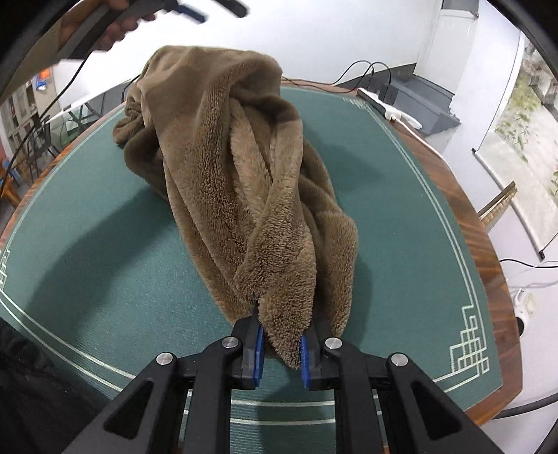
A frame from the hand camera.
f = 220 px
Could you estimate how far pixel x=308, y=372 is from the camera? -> Roughly 0.065m
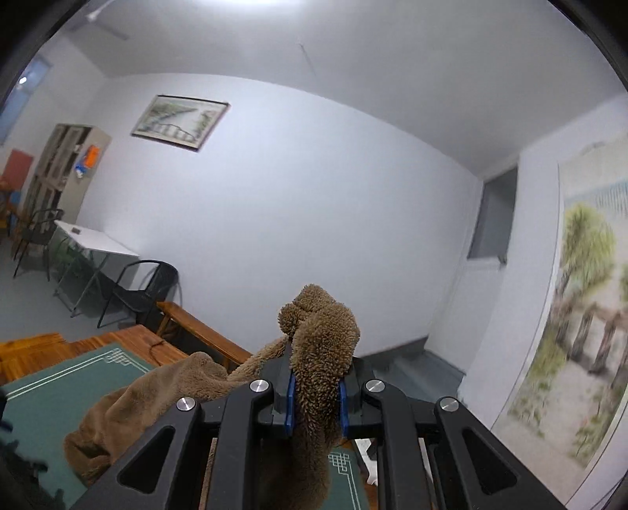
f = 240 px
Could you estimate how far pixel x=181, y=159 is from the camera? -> Roughly 1.934m
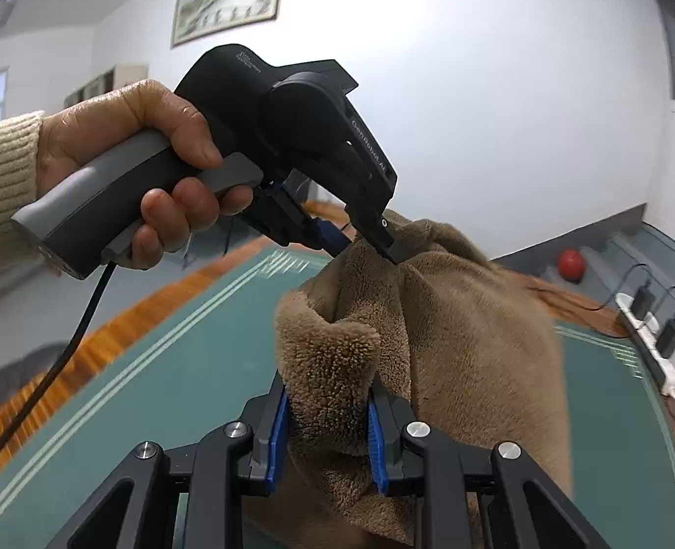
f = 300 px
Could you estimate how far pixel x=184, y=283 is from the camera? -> Roughly 0.412m
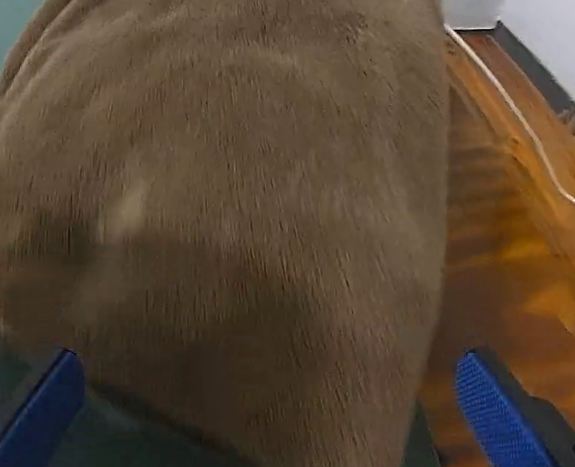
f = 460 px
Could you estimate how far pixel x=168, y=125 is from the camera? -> Roughly 0.128m
